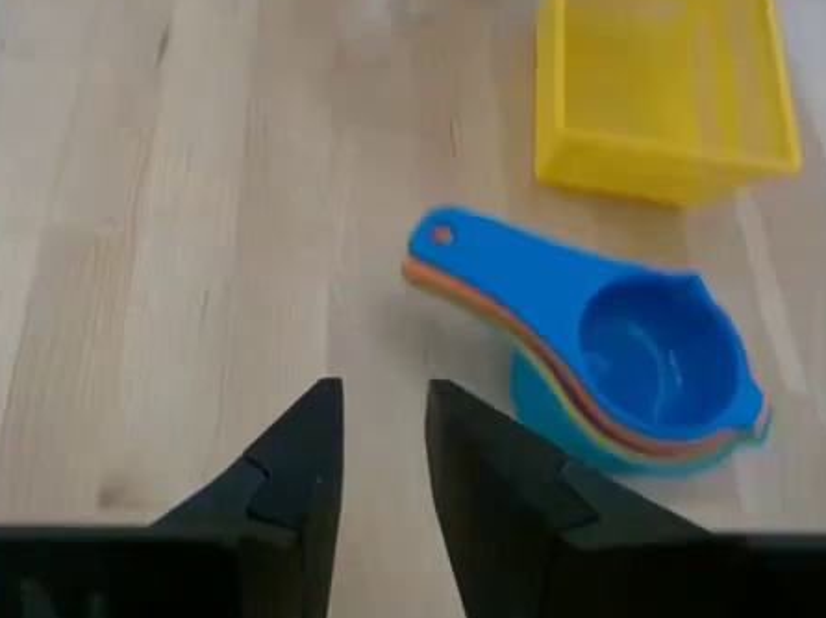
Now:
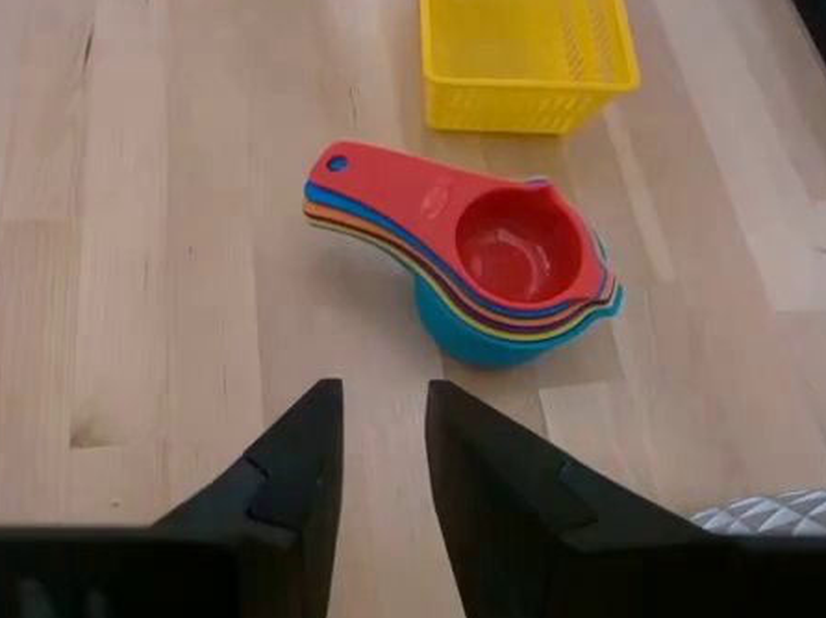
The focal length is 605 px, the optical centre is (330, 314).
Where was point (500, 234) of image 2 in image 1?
[627, 328]
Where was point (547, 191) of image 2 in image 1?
[694, 289]
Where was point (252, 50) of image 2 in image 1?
[345, 66]
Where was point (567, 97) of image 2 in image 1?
[708, 167]
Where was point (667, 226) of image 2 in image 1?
[798, 327]
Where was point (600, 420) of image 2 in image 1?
hidden
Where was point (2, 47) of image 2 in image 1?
[69, 29]
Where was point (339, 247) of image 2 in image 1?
[425, 306]
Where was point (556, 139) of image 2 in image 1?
[678, 209]
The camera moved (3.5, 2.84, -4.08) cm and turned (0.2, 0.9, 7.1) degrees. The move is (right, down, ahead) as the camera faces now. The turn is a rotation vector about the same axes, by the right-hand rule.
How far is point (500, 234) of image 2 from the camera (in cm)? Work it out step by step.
In image 1: (627, 328)
Lens distortion: small
Without the rotation = (627, 328) rotated by (-0.2, -0.9, -7.1) degrees = (615, 294)
Parallax in x = 615 - 500 = 115 px
Pixels from centre = 615 - 330 = 285 px
Depth = (focal length × move right - pixels from centre × move ahead) / parallax = (605 × 3.5 - 285 × (-4.08)) / 115 = (2117.5 - (-1162.8)) / 115 = 3280.3 / 115 = 28.5 cm
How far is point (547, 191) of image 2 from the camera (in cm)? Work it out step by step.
In image 1: (694, 289)
Lens distortion: small
Without the rotation = (694, 289) rotated by (-0.2, -0.9, -7.1) degrees = (675, 248)
Parallax in x = 675 - 547 = 128 px
Pixels from centre = 675 - 330 = 345 px
Depth = (focal length × move right - pixels from centre × move ahead) / parallax = (605 × 3.5 - 345 × (-4.08)) / 128 = (2117.5 - (-1407.6)) / 128 = 3525.1 / 128 = 27.5 cm
